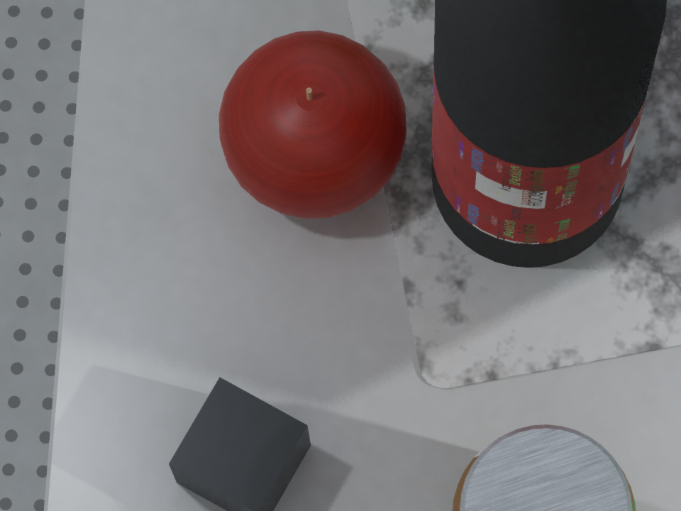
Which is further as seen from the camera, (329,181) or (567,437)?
(329,181)

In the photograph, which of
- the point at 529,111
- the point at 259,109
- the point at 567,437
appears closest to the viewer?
the point at 529,111

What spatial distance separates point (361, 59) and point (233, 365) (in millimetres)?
151

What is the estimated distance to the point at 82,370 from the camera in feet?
4.33

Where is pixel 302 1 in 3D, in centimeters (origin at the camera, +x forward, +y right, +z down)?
(136.5, -1.8, -11.8)

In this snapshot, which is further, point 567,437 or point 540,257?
point 540,257

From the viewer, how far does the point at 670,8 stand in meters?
1.36

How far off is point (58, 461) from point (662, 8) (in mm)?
370

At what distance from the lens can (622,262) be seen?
4.350ft

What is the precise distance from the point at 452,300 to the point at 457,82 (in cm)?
21.3

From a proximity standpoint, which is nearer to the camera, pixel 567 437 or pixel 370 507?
pixel 567 437

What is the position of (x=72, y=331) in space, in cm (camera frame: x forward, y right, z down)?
(132.6, -12.1, 3.4)

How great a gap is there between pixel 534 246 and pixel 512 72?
0.689 ft

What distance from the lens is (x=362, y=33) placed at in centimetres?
135.7

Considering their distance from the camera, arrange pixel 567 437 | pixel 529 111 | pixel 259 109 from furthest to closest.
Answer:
1. pixel 259 109
2. pixel 567 437
3. pixel 529 111

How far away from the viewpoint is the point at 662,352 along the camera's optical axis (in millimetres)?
1317

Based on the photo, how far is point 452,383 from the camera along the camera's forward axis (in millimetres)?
1313

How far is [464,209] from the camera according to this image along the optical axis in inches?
50.25

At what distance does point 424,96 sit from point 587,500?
245 millimetres

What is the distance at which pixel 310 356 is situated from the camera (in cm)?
132.0

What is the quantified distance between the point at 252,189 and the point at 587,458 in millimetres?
205

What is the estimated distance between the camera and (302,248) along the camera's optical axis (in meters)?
1.33

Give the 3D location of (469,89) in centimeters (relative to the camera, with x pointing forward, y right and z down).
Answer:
(112.1, 5.0, -6.4)
